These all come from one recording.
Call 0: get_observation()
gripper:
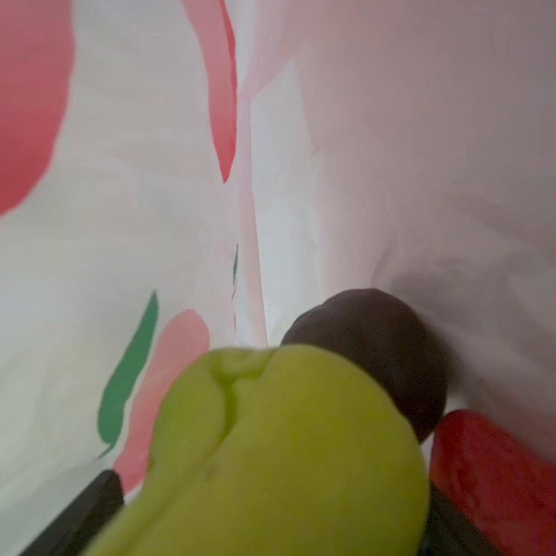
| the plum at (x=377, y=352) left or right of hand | right |
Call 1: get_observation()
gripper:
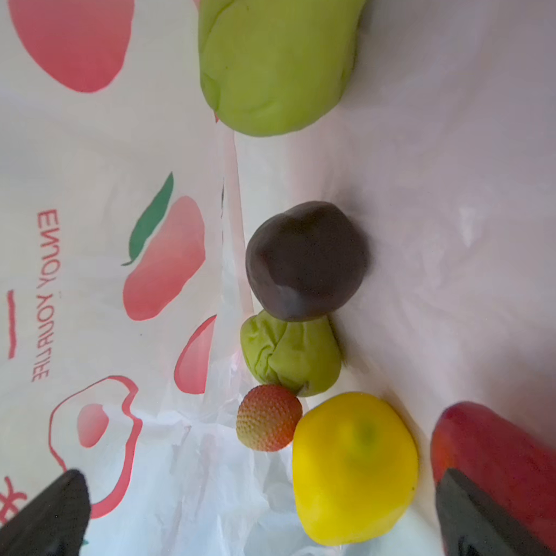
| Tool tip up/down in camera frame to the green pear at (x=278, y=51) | up |
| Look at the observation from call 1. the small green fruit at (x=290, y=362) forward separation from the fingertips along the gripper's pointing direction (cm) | 11.5 |
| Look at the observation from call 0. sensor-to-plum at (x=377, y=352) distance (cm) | 11.8 |
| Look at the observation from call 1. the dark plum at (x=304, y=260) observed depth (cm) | 16.9 |
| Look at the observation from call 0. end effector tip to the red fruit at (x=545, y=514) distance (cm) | 6.9 |
